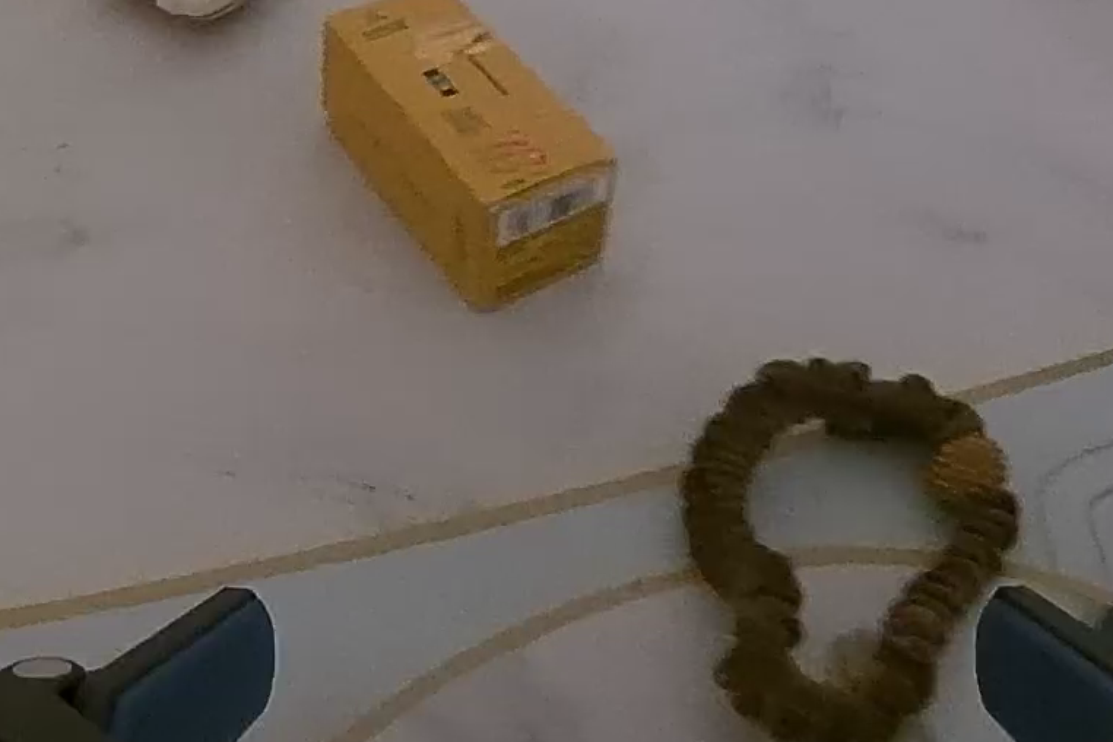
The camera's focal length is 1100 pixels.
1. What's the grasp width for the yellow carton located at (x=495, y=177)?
Close to 4.2 centimetres.
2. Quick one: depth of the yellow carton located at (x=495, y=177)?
It's 20.2 centimetres away.
